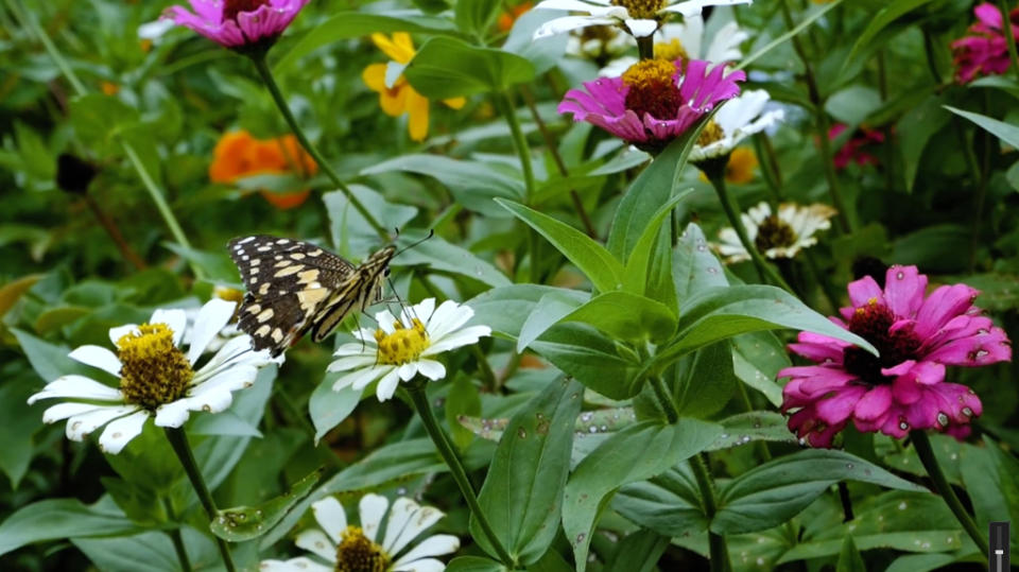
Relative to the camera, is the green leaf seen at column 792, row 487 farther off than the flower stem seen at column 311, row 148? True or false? False.
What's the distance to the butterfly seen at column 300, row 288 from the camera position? Approximately 46.4 centimeters.
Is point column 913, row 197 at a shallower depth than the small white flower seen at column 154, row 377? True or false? False.
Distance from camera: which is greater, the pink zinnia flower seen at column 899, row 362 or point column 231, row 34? Point column 231, row 34.
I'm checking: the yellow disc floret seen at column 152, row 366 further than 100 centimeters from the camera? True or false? False.
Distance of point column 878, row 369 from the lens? Approximately 41.9 centimeters.
